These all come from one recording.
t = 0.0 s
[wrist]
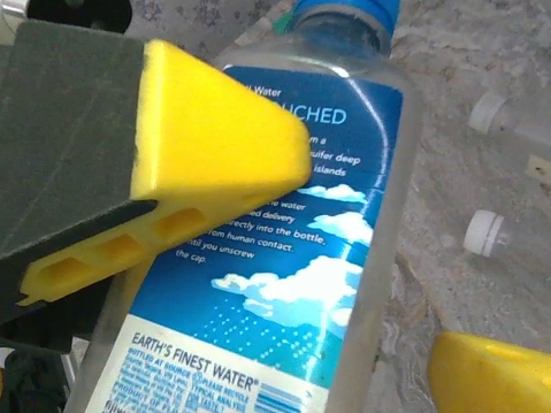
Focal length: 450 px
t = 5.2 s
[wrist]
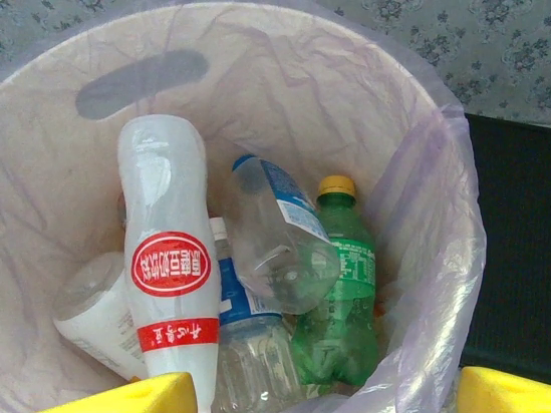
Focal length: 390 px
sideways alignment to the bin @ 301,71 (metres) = 0.014 left
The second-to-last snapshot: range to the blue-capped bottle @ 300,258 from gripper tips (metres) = 0.028
